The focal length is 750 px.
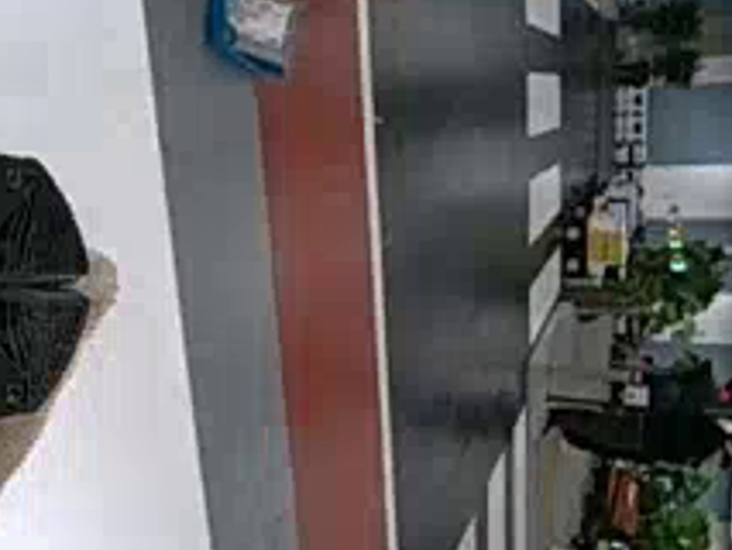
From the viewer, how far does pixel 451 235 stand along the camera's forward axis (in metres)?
4.265

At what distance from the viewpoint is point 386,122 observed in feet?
10.533

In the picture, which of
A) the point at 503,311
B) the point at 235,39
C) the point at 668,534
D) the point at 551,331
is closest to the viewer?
the point at 235,39

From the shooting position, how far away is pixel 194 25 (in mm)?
1887

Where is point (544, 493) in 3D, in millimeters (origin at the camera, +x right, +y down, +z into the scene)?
(1800, 2209, 7561)

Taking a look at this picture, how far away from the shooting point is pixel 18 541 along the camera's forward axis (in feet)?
1.346

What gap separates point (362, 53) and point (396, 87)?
41.7cm

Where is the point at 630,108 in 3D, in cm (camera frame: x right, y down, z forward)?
(487.1, -307.9, 1395.1)

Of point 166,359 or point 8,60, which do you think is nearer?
point 8,60

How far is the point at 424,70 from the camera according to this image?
146.14 inches

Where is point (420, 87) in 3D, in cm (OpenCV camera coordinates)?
(26.3, -91.0, 364.2)

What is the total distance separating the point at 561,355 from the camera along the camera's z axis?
7959 mm

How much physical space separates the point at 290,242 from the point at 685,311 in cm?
729.0

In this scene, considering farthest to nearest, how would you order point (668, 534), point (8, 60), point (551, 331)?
1. point (668, 534)
2. point (551, 331)
3. point (8, 60)

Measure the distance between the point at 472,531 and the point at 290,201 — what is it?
3323 mm

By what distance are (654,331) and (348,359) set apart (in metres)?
6.591

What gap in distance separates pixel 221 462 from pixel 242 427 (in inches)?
5.21

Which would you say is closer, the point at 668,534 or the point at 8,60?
the point at 8,60

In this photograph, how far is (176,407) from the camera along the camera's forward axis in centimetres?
53.0

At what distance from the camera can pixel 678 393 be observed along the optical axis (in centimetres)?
628.1

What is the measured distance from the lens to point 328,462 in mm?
2737

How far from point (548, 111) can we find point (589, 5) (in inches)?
152.71

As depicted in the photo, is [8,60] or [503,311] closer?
[8,60]
